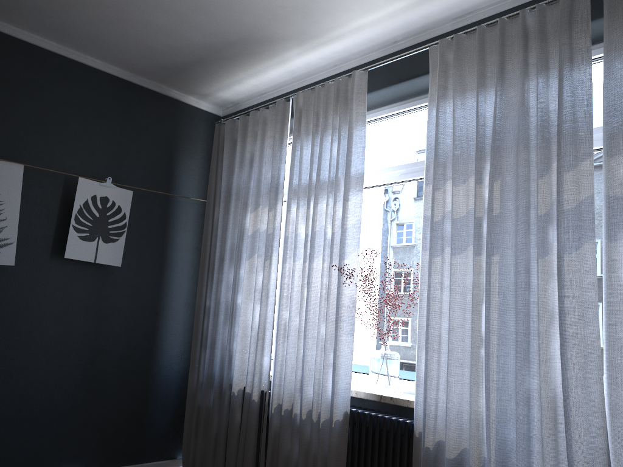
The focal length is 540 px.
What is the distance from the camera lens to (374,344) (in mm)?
3448

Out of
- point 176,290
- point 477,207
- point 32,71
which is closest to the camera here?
point 477,207

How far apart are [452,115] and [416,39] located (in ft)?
2.57

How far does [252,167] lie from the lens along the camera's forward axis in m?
4.07

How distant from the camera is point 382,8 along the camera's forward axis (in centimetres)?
306

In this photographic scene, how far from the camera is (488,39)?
2.75 m

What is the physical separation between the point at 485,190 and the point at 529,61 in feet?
2.09

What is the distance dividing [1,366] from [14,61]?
200 centimetres

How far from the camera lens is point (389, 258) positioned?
3.47m

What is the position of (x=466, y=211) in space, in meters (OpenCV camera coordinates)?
(0.77, -0.15, 2.67)

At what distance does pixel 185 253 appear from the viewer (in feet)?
14.5

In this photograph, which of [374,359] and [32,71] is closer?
[374,359]

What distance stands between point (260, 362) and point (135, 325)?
1.11 metres

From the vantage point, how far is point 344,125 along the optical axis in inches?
133

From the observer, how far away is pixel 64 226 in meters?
3.75

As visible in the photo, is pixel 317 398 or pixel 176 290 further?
pixel 176 290

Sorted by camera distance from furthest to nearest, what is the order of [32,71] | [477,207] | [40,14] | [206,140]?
1. [206,140]
2. [32,71]
3. [40,14]
4. [477,207]

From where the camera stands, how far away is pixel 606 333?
2153 millimetres

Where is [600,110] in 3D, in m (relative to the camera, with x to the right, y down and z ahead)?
(1.44, -0.65, 2.68)

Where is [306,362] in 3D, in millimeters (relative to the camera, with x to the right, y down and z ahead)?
(-31, 724, 3252)

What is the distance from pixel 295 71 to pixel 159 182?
1383mm

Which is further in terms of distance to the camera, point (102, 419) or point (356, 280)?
point (102, 419)

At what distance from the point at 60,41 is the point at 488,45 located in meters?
2.83
